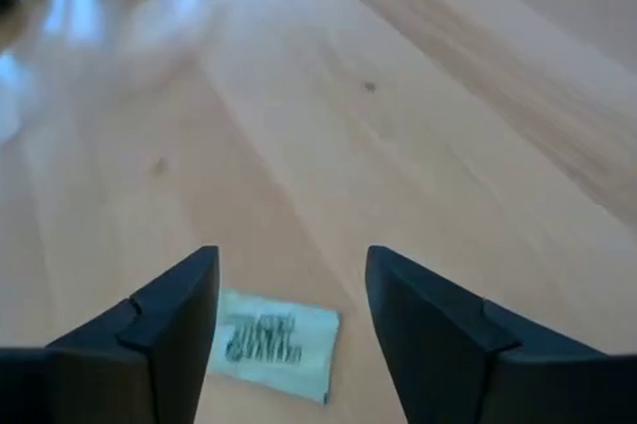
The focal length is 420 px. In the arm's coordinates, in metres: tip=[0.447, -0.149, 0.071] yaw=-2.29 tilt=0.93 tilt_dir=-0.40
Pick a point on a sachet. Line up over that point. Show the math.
Sachet: pixel (273, 343)
Where the gripper would land: (356, 323)
Offset right in the image ≈ -0.036 m
Offset up in the image ≈ -0.005 m
Image right, in the arm's axes = (cos(yaw), sin(yaw)) = (cos(-2.29), sin(-2.29)) = (-0.659, -0.752)
Image up, in the arm's axes = (-sin(yaw), cos(yaw)) = (0.752, -0.659)
Move = offset right * image right + offset up * image up = -0.036 * (-0.659, -0.752) + (-0.005) * (0.752, -0.659) = (0.020, 0.030) m
Target = tip + move = (0.447, -0.149) + (0.020, 0.030) = (0.467, -0.119) m
Distance to move = sqrt(0.020^2 + 0.030^2) = 0.036 m
Lined up before the move (within 0.02 m)? 0.036 >= 0.02, so no
